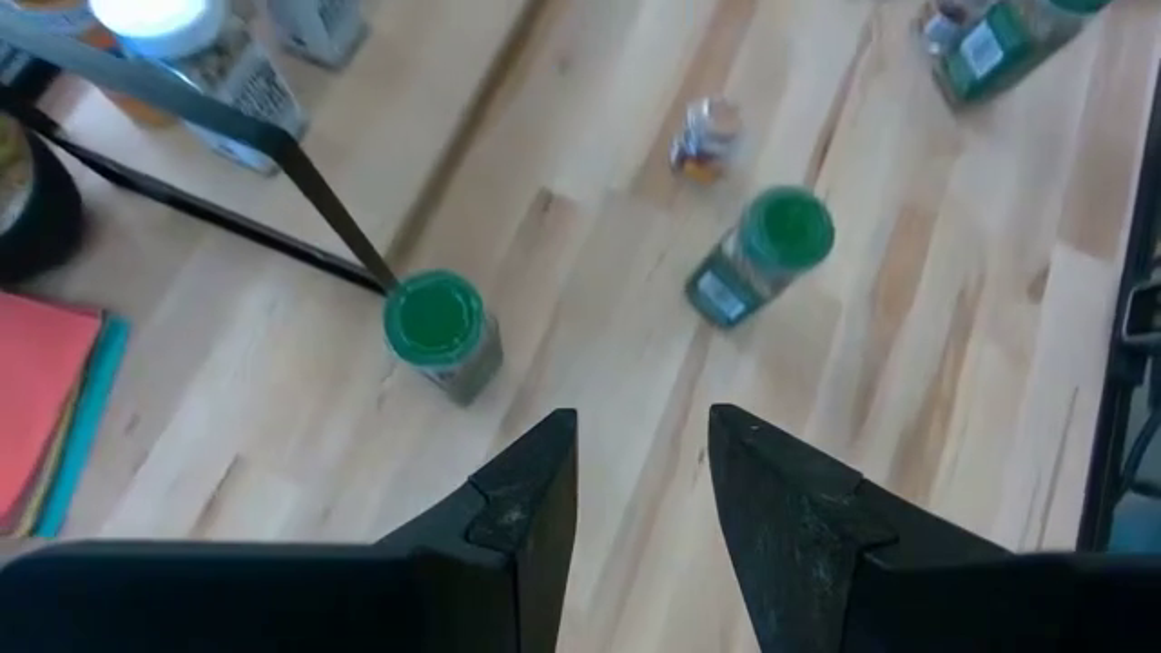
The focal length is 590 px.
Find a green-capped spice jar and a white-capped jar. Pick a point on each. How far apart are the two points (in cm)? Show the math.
Green-capped spice jar: at (441, 327), depth ≈ 25.6 cm
White-capped jar: at (187, 35), depth ≈ 23.6 cm
Gap in the image plane ≈ 15.4 cm
Depth gap = 25.6 - 23.6 = 2.0 cm
Straight-line distance = sqrt(gap in the image plane^2 + depth gap^2) = sqrt(15.4^2 + 2.0^2) = 15.5 cm
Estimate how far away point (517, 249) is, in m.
0.381
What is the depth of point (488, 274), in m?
0.375
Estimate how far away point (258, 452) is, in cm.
33.7
